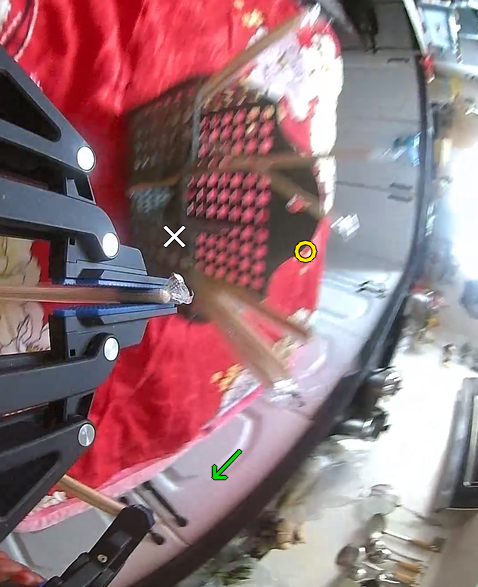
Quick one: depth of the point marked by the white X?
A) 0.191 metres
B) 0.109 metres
A
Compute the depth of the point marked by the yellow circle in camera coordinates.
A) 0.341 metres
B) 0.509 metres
B
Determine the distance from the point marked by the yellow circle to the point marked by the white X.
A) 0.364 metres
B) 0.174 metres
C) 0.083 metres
A
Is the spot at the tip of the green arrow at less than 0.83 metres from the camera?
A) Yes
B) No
A
